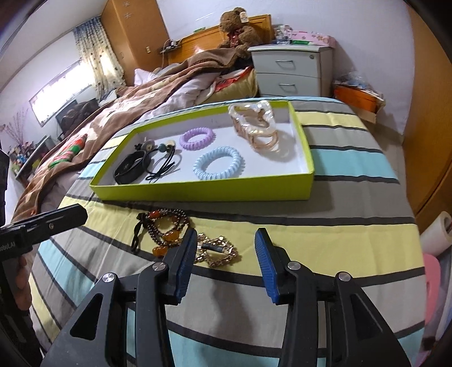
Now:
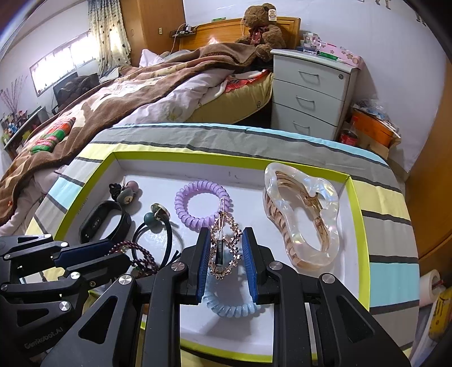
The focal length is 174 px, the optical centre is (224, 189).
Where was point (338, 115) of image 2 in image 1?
[318, 92]
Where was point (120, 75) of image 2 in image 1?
[118, 96]
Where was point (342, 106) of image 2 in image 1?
[320, 83]
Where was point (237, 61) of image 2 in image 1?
[222, 64]
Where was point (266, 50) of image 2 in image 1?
[244, 49]
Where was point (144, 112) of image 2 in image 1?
[149, 115]
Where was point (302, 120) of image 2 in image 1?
hidden
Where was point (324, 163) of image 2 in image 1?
hidden
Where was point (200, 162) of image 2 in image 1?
[193, 117]
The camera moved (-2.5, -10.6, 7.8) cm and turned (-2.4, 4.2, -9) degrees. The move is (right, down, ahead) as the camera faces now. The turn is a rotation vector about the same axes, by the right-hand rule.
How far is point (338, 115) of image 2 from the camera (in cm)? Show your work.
Match in image 1: (318, 92)
Lens distortion: too large to triangulate
Depth ≈ 62.8 cm
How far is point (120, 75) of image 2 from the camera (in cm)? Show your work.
Match in image 1: (118, 96)
Lens distortion: too large to triangulate
Depth ≈ 162.4 cm
